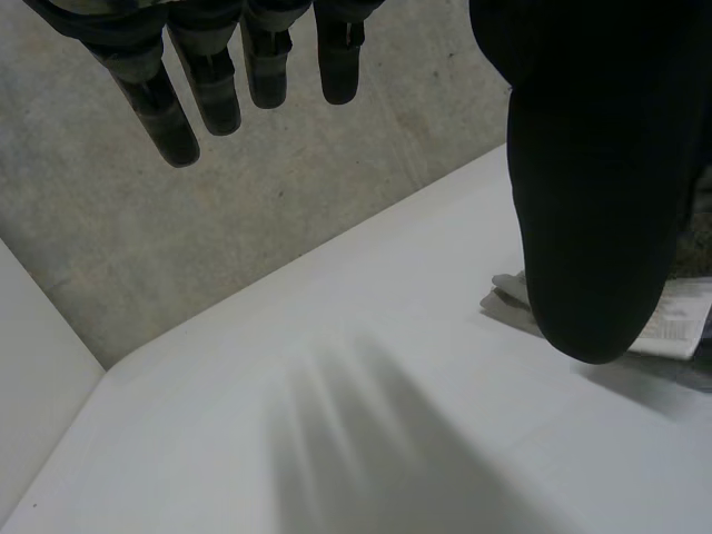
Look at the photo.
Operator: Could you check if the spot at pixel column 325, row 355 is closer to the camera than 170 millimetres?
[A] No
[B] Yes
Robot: A
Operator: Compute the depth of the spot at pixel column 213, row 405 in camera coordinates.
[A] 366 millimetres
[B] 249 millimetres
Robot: A
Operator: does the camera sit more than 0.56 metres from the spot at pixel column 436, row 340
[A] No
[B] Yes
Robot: A
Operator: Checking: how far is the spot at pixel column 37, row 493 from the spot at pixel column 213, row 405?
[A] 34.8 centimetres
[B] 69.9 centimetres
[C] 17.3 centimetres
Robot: C
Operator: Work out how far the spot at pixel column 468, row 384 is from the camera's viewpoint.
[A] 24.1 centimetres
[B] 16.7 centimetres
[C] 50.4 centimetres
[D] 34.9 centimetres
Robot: A
